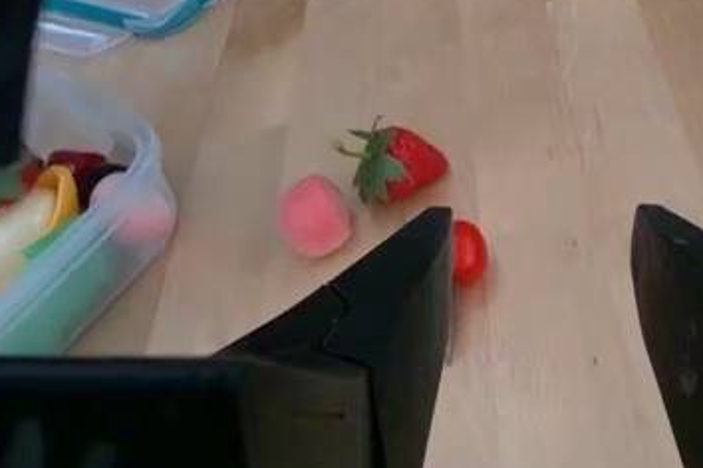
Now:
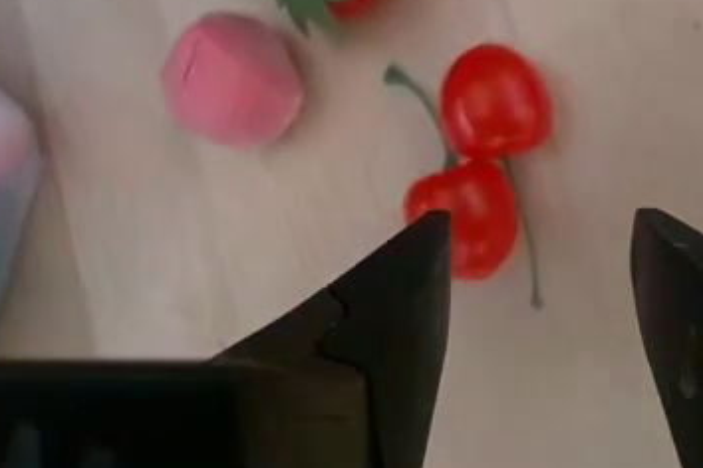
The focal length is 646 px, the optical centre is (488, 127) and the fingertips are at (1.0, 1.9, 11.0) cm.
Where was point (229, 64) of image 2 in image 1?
[323, 200]
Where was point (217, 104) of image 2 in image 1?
[307, 217]
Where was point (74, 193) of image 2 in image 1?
[177, 263]
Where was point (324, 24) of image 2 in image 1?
[377, 196]
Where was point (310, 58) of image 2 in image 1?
[358, 220]
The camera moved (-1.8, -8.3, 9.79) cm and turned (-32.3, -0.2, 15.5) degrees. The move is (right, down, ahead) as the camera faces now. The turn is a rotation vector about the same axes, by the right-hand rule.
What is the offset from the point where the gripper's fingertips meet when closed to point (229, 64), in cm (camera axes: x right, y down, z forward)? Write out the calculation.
Same point in image 1: (323, 200)
Lens distortion: small
Without the rotation = (323, 200) rotated by (32.3, 0.2, -15.5) degrees = (287, -133)
Disparity in y = -133 - 64 = -197 px
Pixels from centre = -133 - 127 = -260 px
Depth = (focal length * move down - pixels from centre * move ahead) / disparity = (646 * (-8.3) - (-260) * 9.79) / (-197) = (-5361.8 - (-2545.4)) / (-197) = -2816.4 / (-197) = 14.3 cm
Right of the camera = (x - centre x) * depth / focal length = (229 - 488) * 14.3 / 646 = -5.7 cm
Down from the camera = (y - centre y) * depth / focal length = (64 - 127) * 14.3 / 646 = -1.4 cm
Offset = (right, down, depth) - fingertips = (-5.7, -1.4, 14.3) - (1.0, 1.9, 11.0) = (-6.7, -3.3, 3.3) cm
Would closing now pinch that exact spot? no
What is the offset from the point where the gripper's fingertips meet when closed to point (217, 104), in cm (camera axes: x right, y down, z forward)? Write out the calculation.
Same point in image 1: (307, 217)
Lens distortion: small
Without the rotation = (307, 217) rotated by (32.3, 0.2, -15.5) degrees = (278, -109)
Disparity in y = -109 - 104 = -213 px
Pixels from centre = -109 - 127 = -236 px
Depth = (focal length * move down - pixels from centre * move ahead) / disparity = (646 * (-8.3) - (-236) * 9.79) / (-213) = (-5361.8 - (-2310.44)) / (-213) = -3051.36 / (-213) = 14.3 cm
Right of the camera = (x - centre x) * depth / focal length = (217 - 488) * 14.3 / 646 = -6.0 cm
Down from the camera = (y - centre y) * depth / focal length = (104 - 127) * 14.3 / 646 = -0.5 cm
Offset = (right, down, depth) - fingertips = (-6.0, -0.5, 14.3) - (1.0, 1.9, 11.0) = (-7.0, -2.4, 3.3) cm
Would closing now pinch that exact spot? no
